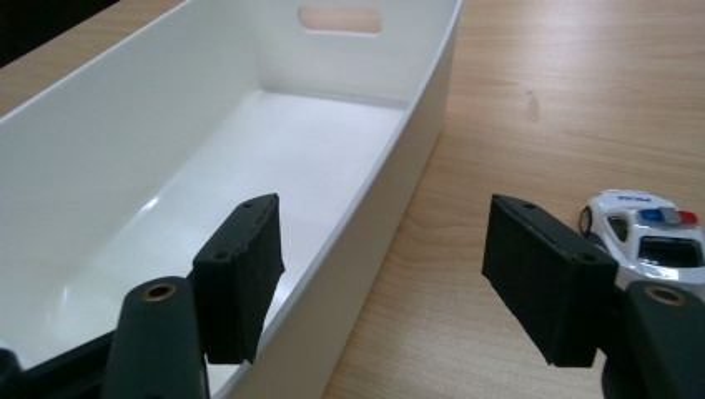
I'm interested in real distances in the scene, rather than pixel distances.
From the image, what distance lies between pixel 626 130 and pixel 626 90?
1.90 inches

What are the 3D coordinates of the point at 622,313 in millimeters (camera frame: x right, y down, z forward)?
(49, 21, 65)

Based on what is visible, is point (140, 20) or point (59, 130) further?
point (140, 20)

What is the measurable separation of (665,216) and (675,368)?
0.458 feet

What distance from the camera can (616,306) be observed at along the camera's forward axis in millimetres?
68

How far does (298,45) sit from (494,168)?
191 mm

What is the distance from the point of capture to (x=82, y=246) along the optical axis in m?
0.23

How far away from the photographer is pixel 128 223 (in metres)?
0.25

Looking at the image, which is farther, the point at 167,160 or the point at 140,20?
the point at 140,20

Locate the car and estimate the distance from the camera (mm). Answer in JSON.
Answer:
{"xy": [644, 233], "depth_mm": 157}

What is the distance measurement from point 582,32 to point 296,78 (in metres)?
0.27

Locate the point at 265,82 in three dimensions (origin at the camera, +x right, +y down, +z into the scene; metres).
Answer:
(-0.081, -0.110, 0.340)

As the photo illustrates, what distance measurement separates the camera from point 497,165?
0.791 ft

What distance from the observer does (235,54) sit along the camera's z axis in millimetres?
310

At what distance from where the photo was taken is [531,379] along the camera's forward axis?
0.515 feet

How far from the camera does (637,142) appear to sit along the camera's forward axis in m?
0.24

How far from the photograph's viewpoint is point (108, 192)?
0.24 metres

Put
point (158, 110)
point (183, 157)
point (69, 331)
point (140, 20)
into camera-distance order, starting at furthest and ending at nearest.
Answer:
1. point (140, 20)
2. point (183, 157)
3. point (158, 110)
4. point (69, 331)
